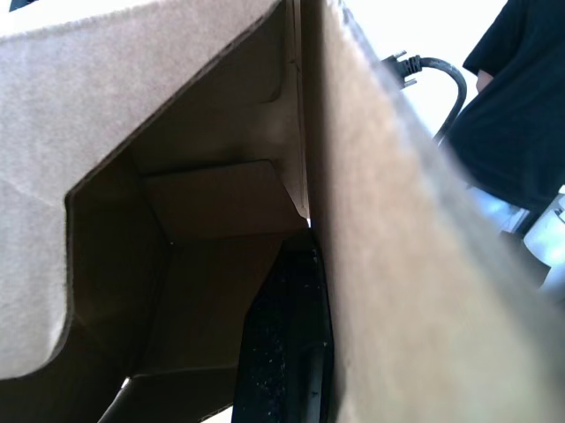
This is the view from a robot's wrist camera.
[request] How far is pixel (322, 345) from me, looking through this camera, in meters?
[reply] ~0.060 m
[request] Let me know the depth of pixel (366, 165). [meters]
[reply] ~0.052 m
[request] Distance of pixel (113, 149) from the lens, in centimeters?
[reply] ~4.9 cm
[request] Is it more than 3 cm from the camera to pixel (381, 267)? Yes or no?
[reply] Yes
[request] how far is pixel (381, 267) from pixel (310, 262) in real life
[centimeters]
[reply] ~2.5 cm
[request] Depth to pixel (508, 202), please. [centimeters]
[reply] ~86.6 cm
